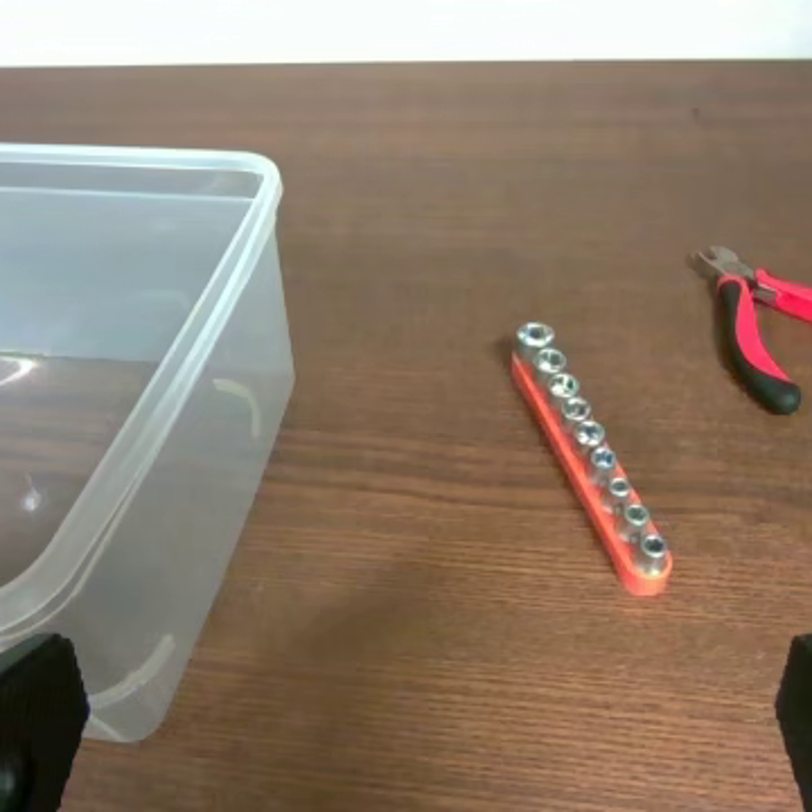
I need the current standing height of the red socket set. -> 22 mm
